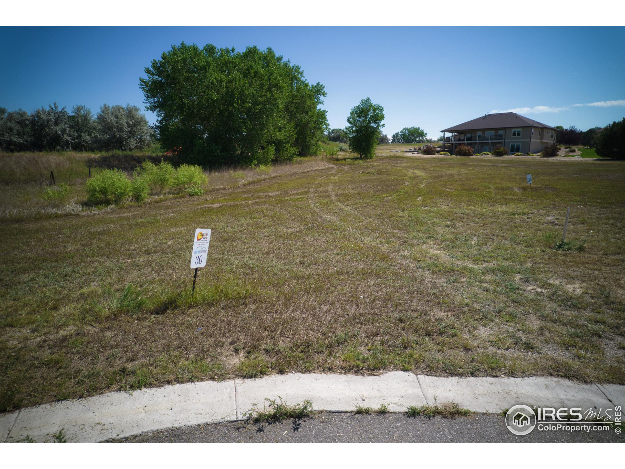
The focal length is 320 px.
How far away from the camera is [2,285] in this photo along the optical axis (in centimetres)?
615

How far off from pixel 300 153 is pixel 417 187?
38140mm

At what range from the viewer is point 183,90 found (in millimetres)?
28344

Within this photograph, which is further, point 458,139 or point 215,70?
point 458,139

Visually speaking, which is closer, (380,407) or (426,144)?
(380,407)

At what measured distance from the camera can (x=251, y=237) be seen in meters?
9.51

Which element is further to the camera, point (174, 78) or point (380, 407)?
point (174, 78)

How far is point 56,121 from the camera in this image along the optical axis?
35.2 metres

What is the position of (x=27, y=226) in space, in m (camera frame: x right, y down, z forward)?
(-10.12, -0.27, 11.25)

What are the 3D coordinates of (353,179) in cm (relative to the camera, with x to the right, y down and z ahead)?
(323, -431, 2484)

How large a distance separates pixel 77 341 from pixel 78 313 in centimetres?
94

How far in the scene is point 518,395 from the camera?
3.33 m

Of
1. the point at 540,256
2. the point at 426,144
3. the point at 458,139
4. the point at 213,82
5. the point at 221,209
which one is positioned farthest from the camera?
the point at 426,144

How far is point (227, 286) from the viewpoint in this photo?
5.86 meters

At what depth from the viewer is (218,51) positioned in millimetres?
36562

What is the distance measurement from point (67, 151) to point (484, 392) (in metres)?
42.5

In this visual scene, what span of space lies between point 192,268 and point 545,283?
667 centimetres

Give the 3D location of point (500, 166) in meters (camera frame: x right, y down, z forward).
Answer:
(19.55, -7.04, 32.88)

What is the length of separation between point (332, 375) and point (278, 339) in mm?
1007

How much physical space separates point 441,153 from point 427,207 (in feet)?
173

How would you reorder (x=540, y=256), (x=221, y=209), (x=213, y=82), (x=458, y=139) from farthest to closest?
(x=458, y=139), (x=213, y=82), (x=221, y=209), (x=540, y=256)

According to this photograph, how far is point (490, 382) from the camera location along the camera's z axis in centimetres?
351

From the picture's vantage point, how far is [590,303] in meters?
5.28
